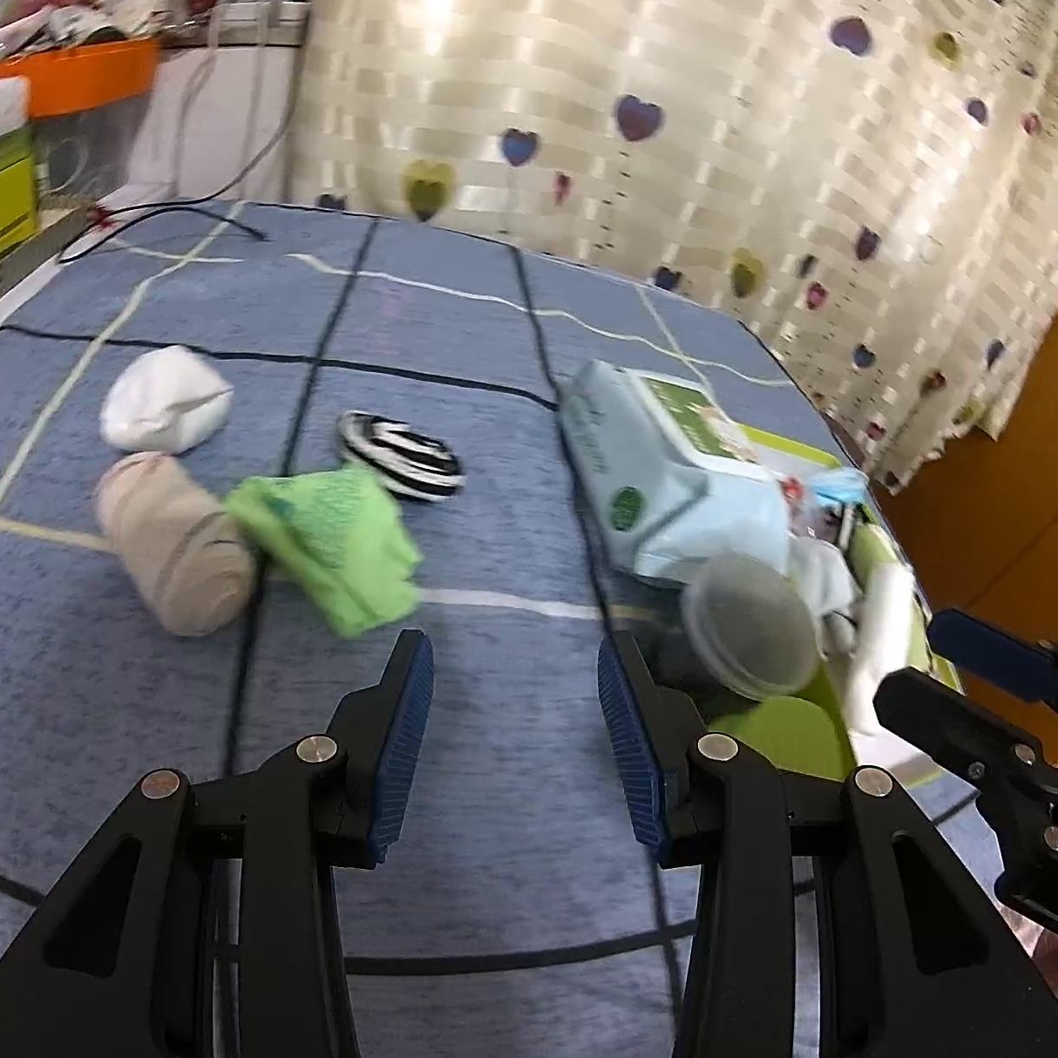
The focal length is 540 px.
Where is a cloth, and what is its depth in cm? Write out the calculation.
Location: (337, 532)
Edges: (288, 478), (408, 613)
Size in the image = sqrt((408 - 288)^2 + (613 - 478)^2) = 181 px
True size ≈ 7.9 cm
Distance = focal length * true size / size in the image = 540 * 7.9 / 181 = 23.6 cm
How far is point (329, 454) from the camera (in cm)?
27.5
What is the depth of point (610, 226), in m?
0.659
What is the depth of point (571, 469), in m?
0.325
